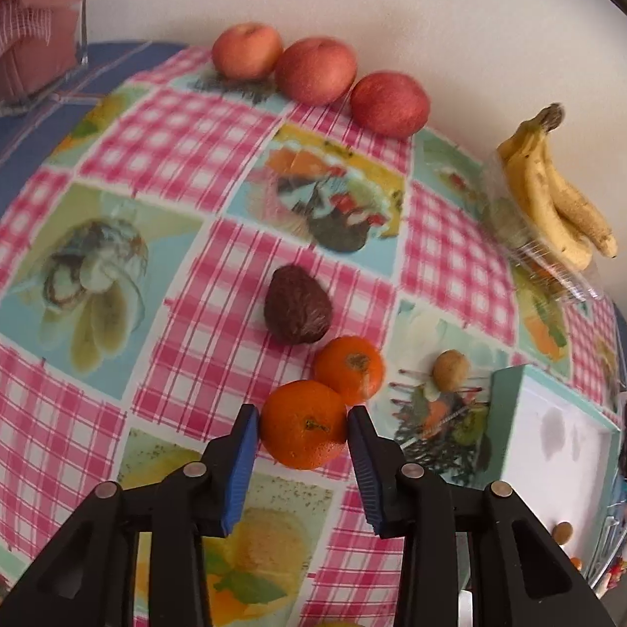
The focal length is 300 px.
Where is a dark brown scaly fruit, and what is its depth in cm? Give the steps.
Location: (298, 309)
Edge pixels: (264, 304), (331, 304)
Size in pixels = 331 - 264 = 67 px
Real size ≈ 3.3 cm
Depth = focal length × real size / size in pixels = 300 × 3.3 / 67 = 14.8 cm
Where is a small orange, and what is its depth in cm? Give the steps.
Location: (348, 364)
Edge pixels: (324, 346), (378, 389)
Size in pixels = √((378 - 324)² + (389 - 346)²) = 69 px
Real size ≈ 3.4 cm
Depth = focal length × real size / size in pixels = 300 × 3.4 / 69 = 14.8 cm
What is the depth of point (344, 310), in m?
0.177
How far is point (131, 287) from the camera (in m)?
0.149
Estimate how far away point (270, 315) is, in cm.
14.5
